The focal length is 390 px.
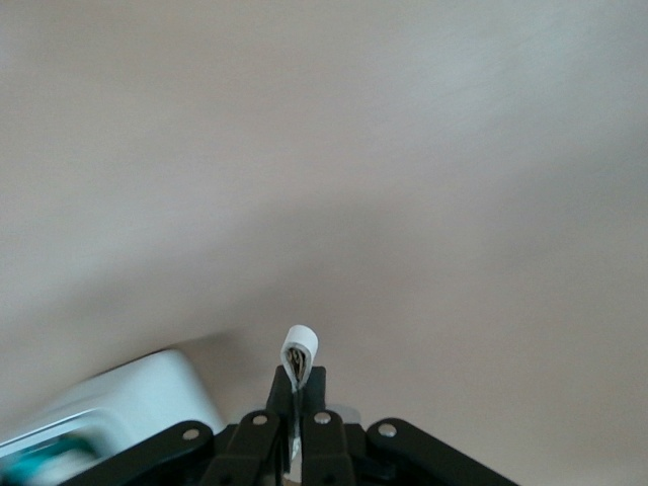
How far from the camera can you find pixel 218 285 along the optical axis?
0.391 m

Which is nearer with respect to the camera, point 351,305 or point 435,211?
point 435,211

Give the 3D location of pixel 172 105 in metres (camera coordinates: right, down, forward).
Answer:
(-0.141, -0.127, 0.356)

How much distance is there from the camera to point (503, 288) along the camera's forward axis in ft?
1.162

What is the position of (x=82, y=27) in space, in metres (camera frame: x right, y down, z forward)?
(-0.220, -0.195, 0.349)

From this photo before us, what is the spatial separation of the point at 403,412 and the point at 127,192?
0.352 meters

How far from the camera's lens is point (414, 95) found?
1.073ft

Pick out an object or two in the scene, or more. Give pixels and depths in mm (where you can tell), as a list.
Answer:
- white band (300, 352)
- bin (131, 400): 316 mm

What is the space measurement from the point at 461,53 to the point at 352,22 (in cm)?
9.2

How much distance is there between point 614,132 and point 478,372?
23.9 cm

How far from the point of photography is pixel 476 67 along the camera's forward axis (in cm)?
31.6

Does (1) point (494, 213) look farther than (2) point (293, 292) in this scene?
No

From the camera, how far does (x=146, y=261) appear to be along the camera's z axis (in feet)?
1.297

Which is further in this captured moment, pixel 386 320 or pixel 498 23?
pixel 386 320

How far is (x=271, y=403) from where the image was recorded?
0.129 meters

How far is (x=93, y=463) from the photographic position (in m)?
0.287

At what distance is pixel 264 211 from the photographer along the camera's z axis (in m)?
0.368

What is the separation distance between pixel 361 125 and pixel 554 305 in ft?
0.775
